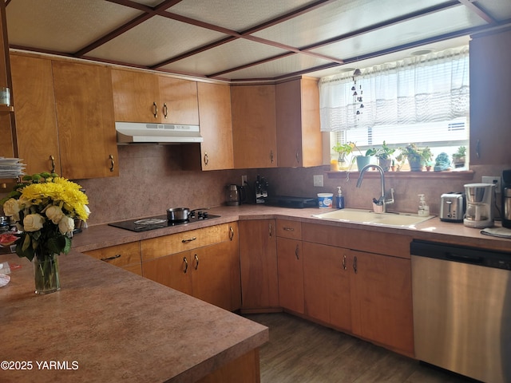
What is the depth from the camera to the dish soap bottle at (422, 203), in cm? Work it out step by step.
Edges: (423, 194), (423, 216)
Real span across the view ≈ 16.7 cm
Span in the image = 216 - 194 = 22 px
Focal length ≈ 380 px
Distance = focal length × real span / span in the image = 380 × 16.7 / 22 = 288.5 cm
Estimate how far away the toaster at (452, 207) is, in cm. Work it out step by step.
Edges: (452, 192), (452, 222)
Real span across the view ≈ 19.2 cm
Span in the image = 222 - 192 = 30 px
Distance = focal length × real span / span in the image = 380 × 19.2 / 30 = 243.2 cm
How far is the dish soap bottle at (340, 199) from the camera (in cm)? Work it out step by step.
Edges: (340, 186), (339, 209)
Real span across the view ≈ 20.0 cm
Span in the image = √((340 - 339)² + (209 - 186)²) = 23 px
Distance = focal length × real span / span in the image = 380 × 20.0 / 23 = 330.4 cm
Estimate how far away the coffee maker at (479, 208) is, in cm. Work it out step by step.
Edges: (479, 183), (479, 228)
Real span across the view ≈ 27.4 cm
Span in the image = 228 - 183 = 45 px
Distance = focal length × real span / span in the image = 380 × 27.4 / 45 = 231.4 cm
